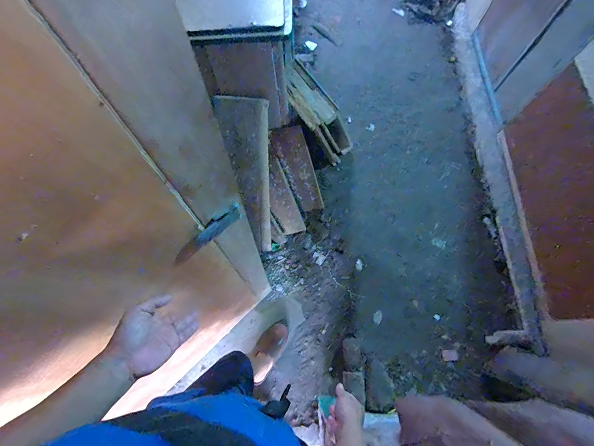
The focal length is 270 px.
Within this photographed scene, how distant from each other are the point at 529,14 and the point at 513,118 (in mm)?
577

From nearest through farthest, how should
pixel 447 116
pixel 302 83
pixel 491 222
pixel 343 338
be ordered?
1. pixel 302 83
2. pixel 343 338
3. pixel 491 222
4. pixel 447 116

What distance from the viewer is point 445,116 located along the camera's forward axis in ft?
5.654

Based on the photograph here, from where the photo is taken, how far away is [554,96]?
4.258ft

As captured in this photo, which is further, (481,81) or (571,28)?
(481,81)

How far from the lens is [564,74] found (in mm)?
1262

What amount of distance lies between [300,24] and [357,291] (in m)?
2.027

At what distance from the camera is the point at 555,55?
1.319 meters

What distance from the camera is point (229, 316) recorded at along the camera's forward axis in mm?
1101

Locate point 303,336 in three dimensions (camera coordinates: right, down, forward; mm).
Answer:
(32, 539, 1302)

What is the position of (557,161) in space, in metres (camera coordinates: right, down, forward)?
(1.184, -0.279, 1.245)

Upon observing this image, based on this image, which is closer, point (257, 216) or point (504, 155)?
point (257, 216)

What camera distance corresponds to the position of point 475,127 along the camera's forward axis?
1.718 meters

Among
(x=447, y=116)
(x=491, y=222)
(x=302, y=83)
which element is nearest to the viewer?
(x=302, y=83)

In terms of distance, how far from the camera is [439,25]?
2091 millimetres

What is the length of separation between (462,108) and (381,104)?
0.559 metres

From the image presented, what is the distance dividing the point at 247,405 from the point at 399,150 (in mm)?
1536

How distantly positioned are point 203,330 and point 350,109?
1495mm

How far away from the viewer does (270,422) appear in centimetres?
42.7

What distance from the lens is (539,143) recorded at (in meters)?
1.336

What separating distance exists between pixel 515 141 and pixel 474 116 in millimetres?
380

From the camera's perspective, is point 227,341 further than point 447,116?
No

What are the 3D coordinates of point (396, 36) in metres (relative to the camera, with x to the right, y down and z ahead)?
(0.738, -1.381, 2.038)
